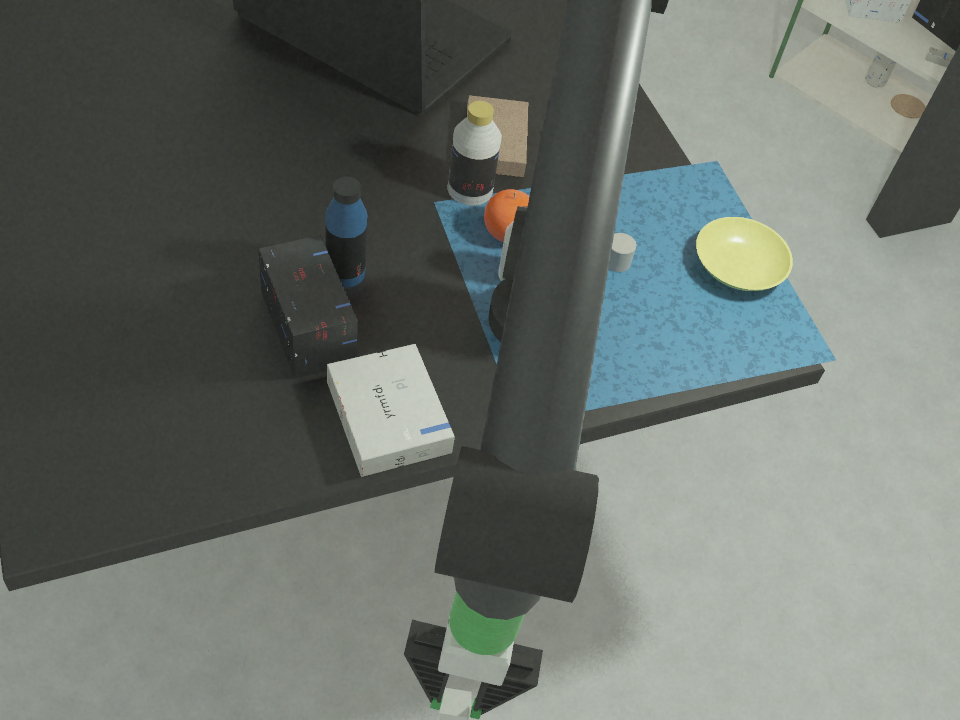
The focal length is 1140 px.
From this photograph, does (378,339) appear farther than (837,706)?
No

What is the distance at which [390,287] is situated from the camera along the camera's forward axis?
1.34 m

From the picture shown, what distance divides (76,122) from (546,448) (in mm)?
1005

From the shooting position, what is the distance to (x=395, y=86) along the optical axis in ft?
4.96

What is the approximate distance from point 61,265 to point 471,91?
23.49 inches

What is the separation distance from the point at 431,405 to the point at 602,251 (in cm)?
49.0

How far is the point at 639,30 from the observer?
810 mm

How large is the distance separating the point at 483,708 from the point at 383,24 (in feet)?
2.90

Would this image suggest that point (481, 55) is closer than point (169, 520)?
No

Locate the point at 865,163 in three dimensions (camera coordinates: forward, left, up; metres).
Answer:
(2.663, -0.901, 0.459)

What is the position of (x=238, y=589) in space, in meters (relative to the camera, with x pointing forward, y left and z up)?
(1.861, 0.394, -0.375)

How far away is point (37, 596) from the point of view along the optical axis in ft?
5.96

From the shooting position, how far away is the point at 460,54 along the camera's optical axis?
1.60 m

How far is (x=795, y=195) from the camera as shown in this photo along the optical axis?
2.57m

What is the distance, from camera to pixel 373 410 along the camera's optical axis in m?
1.20

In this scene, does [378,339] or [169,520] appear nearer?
[169,520]

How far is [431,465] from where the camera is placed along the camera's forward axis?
1201 mm
